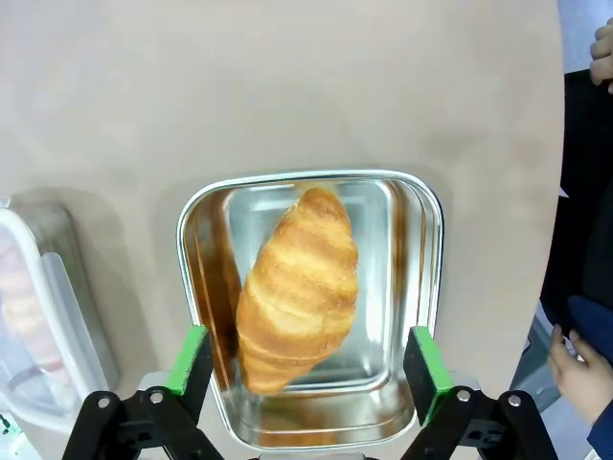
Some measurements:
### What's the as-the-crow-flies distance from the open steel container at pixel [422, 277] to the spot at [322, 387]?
Roughly 127 mm in a straight line.

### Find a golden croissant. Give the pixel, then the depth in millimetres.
[298, 287], 174 mm

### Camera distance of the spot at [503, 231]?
About 216 mm from the camera.

